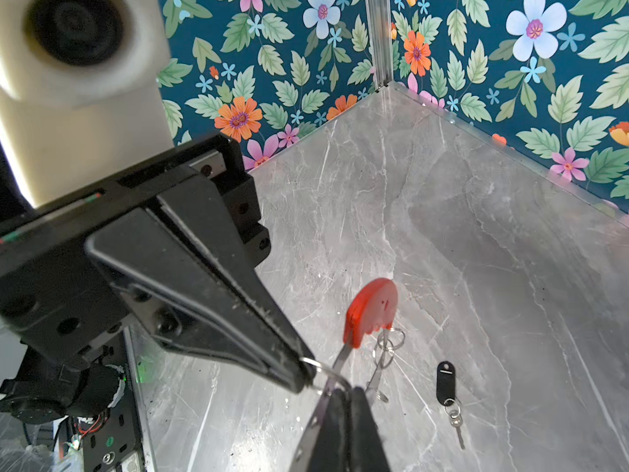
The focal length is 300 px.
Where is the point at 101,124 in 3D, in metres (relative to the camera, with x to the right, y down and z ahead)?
(-0.071, -0.036, 0.109)

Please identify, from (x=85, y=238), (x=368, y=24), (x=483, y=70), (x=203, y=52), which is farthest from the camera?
(x=368, y=24)

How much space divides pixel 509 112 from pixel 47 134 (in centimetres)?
62.3

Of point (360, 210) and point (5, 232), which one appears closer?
point (5, 232)

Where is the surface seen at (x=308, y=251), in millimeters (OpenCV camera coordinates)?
(-5, 24, 524)

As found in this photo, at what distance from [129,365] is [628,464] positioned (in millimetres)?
649

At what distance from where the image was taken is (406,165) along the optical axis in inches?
22.25

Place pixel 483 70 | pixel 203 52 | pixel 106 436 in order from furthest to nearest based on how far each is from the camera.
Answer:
pixel 203 52
pixel 483 70
pixel 106 436

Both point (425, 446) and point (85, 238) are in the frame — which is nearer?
point (85, 238)

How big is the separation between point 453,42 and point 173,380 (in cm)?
72.2

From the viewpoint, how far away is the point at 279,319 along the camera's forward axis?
10.3 centimetres

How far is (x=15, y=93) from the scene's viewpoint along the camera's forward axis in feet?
0.233

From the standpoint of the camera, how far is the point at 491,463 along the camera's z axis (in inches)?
12.18

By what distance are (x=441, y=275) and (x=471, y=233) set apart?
8.6 centimetres

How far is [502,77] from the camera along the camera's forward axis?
0.485 m

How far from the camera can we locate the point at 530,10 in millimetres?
395

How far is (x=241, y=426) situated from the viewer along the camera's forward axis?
16.05 inches

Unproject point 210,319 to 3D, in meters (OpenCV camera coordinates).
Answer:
(-0.033, 0.026, 0.103)

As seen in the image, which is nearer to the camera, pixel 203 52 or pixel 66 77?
pixel 66 77

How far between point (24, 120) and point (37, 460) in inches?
22.55

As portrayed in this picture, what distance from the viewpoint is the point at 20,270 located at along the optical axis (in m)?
0.097

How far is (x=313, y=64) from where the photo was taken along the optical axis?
676 millimetres
